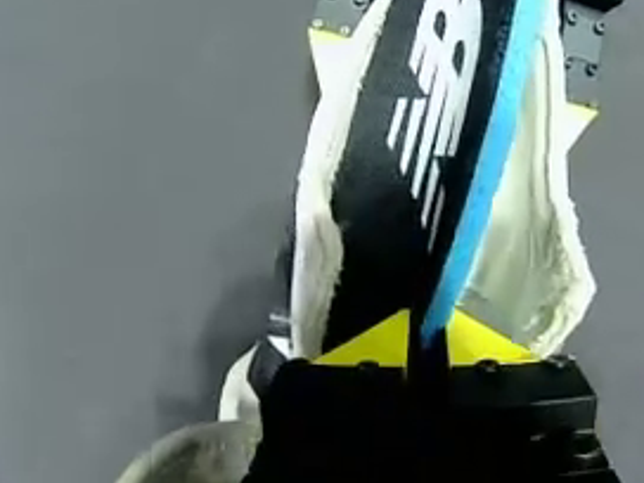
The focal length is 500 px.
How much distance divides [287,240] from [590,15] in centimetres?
16.7

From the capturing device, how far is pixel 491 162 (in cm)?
9.0

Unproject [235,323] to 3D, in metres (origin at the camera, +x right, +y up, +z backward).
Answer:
(-0.038, -0.036, -0.216)

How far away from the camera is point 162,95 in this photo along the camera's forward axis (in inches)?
9.34

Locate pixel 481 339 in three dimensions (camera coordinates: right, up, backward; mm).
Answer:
(31, -21, -97)

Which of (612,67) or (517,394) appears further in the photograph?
(612,67)

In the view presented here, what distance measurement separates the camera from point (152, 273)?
0.222m

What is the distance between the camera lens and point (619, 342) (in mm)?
201

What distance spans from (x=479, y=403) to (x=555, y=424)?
0.013m

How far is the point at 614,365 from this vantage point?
199mm

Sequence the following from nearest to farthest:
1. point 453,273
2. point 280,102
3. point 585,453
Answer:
point 585,453, point 453,273, point 280,102

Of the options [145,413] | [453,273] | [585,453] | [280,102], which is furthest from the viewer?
[280,102]

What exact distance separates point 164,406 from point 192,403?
0.014 metres

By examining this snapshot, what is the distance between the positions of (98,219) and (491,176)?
0.646ft

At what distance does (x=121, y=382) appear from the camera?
214 mm

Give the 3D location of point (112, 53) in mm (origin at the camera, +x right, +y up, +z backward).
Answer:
(-119, 94, -245)

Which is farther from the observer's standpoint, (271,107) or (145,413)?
(271,107)

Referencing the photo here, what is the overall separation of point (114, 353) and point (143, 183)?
0.266 feet

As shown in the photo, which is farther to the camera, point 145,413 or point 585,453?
point 145,413

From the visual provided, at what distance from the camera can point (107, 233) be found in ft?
0.743

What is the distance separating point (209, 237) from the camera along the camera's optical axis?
223 mm

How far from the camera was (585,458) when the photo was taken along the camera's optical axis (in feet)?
0.212

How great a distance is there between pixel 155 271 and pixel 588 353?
198 millimetres
